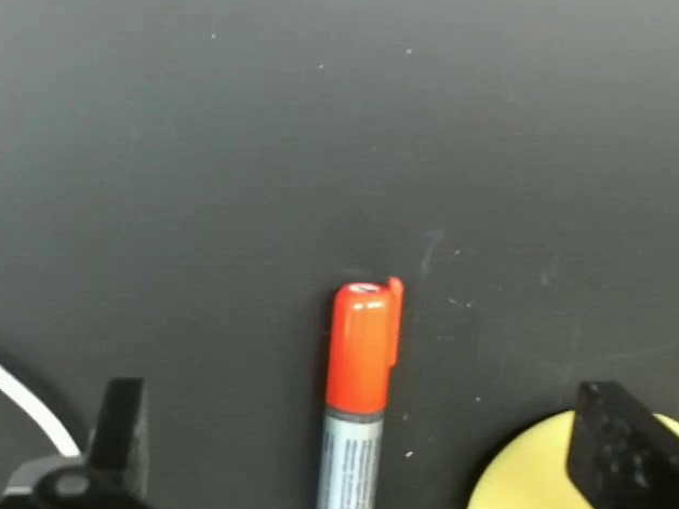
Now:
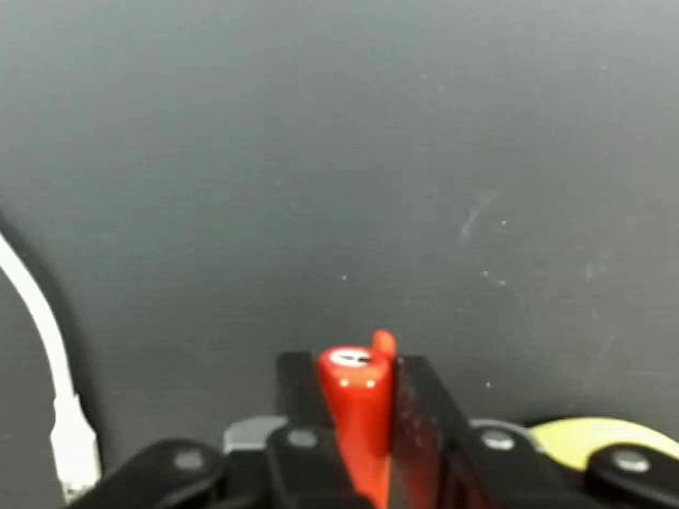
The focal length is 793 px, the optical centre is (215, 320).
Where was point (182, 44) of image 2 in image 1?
[130, 160]
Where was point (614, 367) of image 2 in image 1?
[587, 357]
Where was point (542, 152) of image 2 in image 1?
[476, 183]
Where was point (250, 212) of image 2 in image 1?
[225, 294]
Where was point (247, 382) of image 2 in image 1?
[257, 446]
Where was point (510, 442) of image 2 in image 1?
on the gripper
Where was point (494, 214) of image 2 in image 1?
[447, 246]
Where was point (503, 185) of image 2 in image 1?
[448, 219]
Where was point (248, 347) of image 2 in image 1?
[251, 415]
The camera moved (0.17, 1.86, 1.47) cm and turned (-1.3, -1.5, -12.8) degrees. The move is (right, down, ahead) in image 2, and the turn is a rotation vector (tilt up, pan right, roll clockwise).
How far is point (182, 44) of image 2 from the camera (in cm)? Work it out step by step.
Same point in image 1: (130, 160)
Lens distortion: small
Without the rotation = (130, 160) rotated by (1.3, 1.5, 12.8) degrees = (190, 129)
Shift in y = 129 - 44 = 85 px
Pixels from centre = 129 - 320 = -191 px
Depth = (focal length · move down - pixels from centre · move ahead) / shift = (793 · 1.86 - (-191) · 1.47) / 85 = (1474.98 - (-280.77)) / 85 = 1755.75 / 85 = 20.7 cm
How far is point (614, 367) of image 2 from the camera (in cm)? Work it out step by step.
Same point in image 1: (587, 357)
Lens distortion: small
Without the rotation = (587, 357) rotated by (1.3, 1.5, 12.8) degrees = (596, 424)
Shift in y = 424 - 367 = 57 px
Pixels from centre = 424 - 320 = 104 px
Depth = (focal length · move down - pixels from centre · move ahead) / shift = (793 · 1.86 - 104 · 1.47) / 57 = (1474.98 - 152.88) / 57 = 1322.1 / 57 = 23.2 cm
